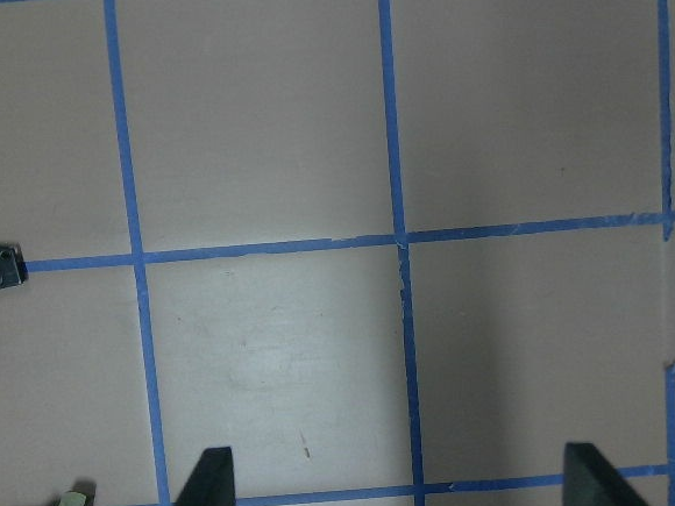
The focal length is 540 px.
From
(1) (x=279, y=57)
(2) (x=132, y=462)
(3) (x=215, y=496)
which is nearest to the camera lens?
(3) (x=215, y=496)

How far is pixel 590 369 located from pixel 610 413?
0.155 ft

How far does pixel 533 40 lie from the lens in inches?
18.74

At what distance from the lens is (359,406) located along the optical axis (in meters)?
0.505

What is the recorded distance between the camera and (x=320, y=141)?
1.601 ft

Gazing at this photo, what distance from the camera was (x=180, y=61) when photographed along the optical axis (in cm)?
48.6

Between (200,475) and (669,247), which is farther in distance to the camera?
(669,247)

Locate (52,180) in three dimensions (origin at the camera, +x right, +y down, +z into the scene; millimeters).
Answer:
(-257, -65, 497)

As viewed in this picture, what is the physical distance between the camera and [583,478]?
0.130 m

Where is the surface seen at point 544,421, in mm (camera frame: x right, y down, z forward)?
(195, 159, 501)

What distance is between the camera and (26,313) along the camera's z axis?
1.664ft

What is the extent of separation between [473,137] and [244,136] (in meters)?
0.205

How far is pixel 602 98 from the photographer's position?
47.8cm

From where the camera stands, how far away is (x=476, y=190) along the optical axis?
48.7 cm

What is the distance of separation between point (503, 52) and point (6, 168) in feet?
1.502

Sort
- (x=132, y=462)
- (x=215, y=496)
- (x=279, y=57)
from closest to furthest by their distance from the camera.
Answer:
(x=215, y=496) < (x=279, y=57) < (x=132, y=462)

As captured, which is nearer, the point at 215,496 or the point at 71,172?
the point at 215,496

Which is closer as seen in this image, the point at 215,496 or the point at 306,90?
the point at 215,496

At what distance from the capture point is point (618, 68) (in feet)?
1.560

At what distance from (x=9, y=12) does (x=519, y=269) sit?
510 mm

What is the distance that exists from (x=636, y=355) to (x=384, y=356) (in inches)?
9.23

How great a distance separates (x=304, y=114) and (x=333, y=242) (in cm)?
11.8

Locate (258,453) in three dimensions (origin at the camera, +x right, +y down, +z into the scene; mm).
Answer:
(-74, 190, 511)
